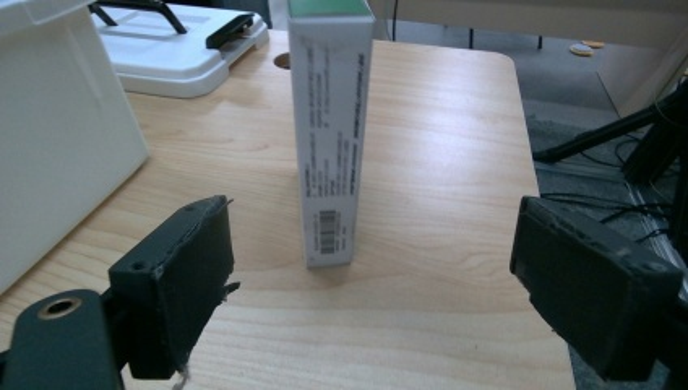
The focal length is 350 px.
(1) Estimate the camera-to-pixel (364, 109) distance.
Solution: Estimated at 13.9 cm.
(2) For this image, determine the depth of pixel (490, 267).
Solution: I'd say 21.2 cm.
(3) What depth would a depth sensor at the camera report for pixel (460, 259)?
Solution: Roughly 21.6 cm from the viewpoint.
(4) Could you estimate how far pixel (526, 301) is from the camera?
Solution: About 19.6 cm from the camera.
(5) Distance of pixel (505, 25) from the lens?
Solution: Close to 129.9 cm.
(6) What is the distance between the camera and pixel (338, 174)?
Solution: I'd estimate 16.0 cm.
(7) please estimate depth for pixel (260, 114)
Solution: Roughly 32.9 cm from the viewpoint.
